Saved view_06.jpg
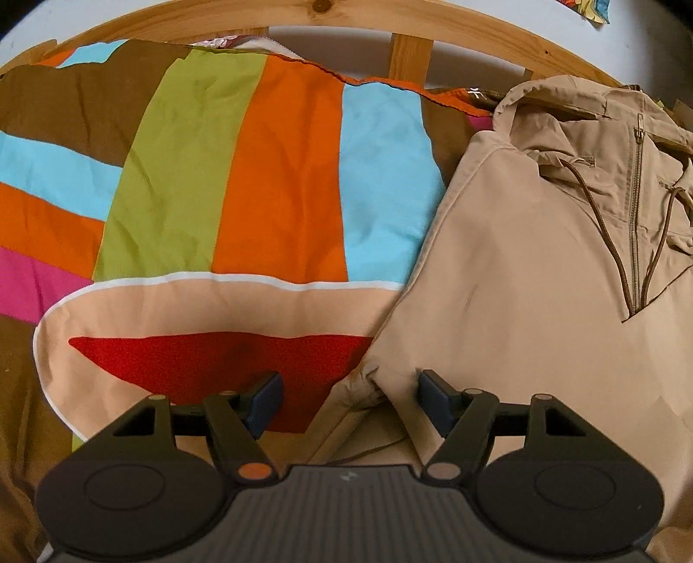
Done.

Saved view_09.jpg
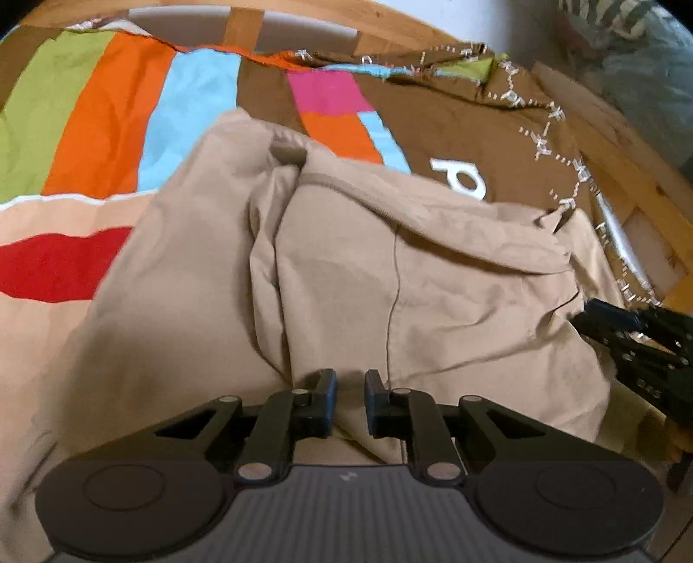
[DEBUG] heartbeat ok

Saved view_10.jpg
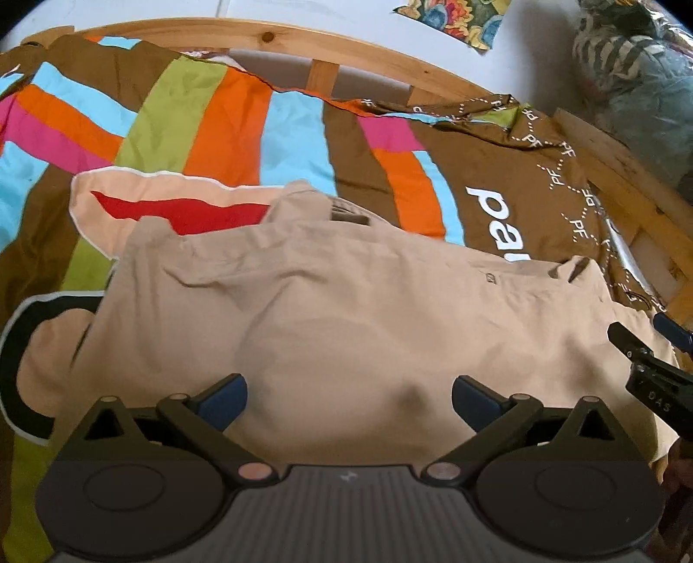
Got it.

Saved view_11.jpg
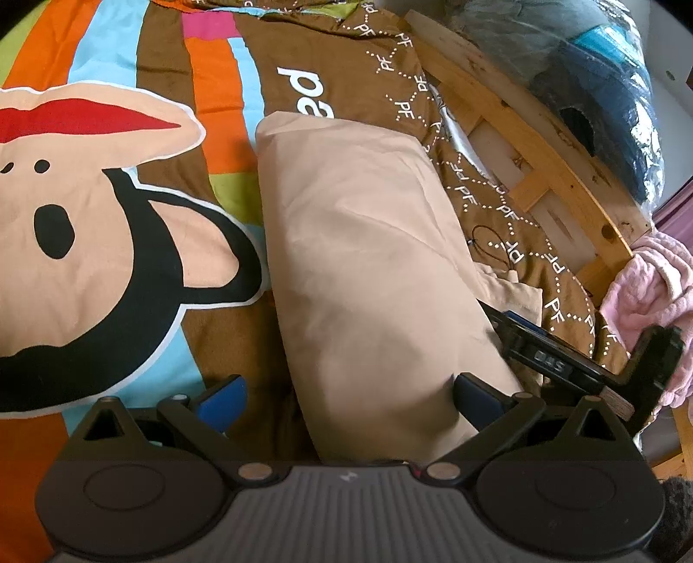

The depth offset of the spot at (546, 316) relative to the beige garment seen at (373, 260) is 17.5 cm.
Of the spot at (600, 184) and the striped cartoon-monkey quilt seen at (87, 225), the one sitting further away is the spot at (600, 184).
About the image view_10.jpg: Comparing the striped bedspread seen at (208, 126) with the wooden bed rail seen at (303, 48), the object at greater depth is the wooden bed rail.
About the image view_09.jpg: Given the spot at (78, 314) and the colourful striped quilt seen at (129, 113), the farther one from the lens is the colourful striped quilt seen at (129, 113).
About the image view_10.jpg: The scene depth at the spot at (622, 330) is 20.6 cm.
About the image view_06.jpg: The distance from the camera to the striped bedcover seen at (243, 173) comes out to 21.7 cm.
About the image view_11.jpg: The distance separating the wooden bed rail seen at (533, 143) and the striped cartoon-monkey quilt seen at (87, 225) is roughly 62.4 cm.
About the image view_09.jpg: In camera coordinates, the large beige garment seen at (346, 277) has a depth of 17.1 cm.
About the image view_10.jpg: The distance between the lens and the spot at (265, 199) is 30.7 cm.
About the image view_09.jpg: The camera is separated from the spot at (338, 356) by 15.5 cm.
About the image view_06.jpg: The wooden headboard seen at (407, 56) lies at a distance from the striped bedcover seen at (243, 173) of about 25.3 cm.
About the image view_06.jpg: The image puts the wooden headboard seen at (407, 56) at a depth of 29.6 cm.
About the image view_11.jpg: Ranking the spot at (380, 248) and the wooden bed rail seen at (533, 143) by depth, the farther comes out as the wooden bed rail seen at (533, 143).
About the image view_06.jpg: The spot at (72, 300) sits 13.9 cm from the camera.
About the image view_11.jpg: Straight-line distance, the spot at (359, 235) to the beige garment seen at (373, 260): 1.8 cm.
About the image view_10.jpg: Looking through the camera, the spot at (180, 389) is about 15.6 cm away.
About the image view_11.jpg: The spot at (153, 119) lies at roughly 23.4 cm from the camera.
